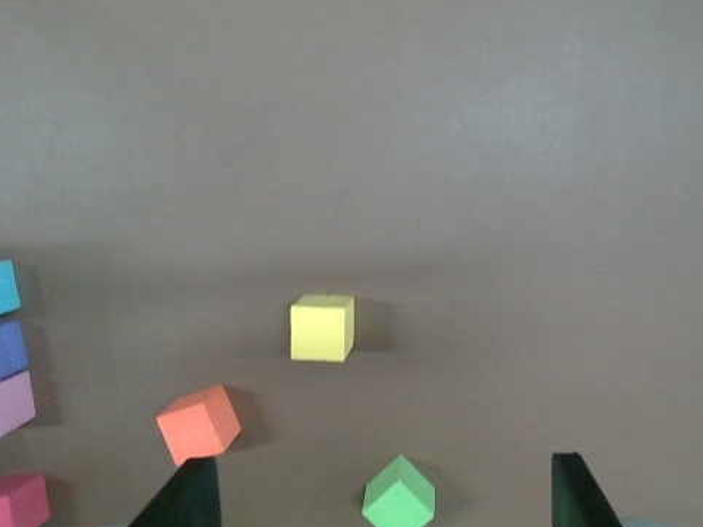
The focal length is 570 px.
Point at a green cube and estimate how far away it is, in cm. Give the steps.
Position in the image: (399, 499)
Edge pixels: (374, 526), (425, 475)
Span in pixels = √((425 − 374)² + (526 − 475)²) = 72 px
Physical span ≈ 8.2 cm
Depth = focal length × physical span ÷ span in pixels = 570 × 8.2 ÷ 72 = 64.9 cm
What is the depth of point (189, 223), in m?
0.661
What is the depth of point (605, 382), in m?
0.669
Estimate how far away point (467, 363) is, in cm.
67.2
